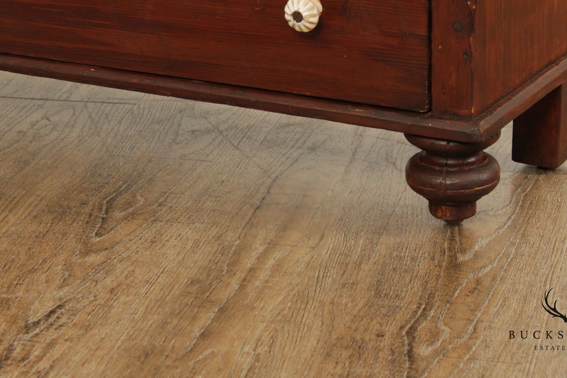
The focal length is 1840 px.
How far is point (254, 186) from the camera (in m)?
2.128
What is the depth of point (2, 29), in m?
2.135
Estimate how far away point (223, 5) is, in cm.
199.6
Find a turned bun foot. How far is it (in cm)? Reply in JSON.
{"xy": [452, 176], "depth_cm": 195.7}
